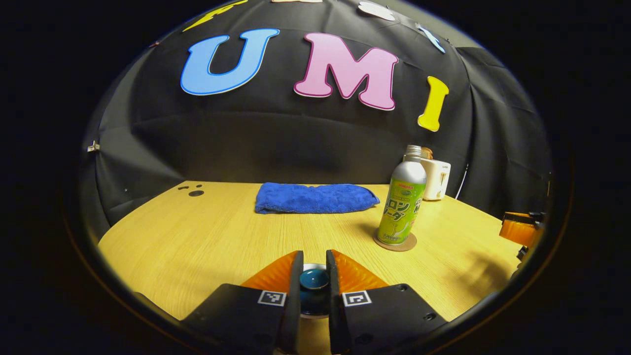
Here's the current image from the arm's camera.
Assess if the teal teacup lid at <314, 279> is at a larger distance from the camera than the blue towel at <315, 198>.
no
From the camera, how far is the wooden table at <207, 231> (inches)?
9.4 inches
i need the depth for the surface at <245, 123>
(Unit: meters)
0.433 meters
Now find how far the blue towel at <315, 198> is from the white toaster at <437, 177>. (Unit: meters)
0.444 meters
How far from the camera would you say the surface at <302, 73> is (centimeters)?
38.9 centimeters
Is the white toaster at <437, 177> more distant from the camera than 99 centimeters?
no
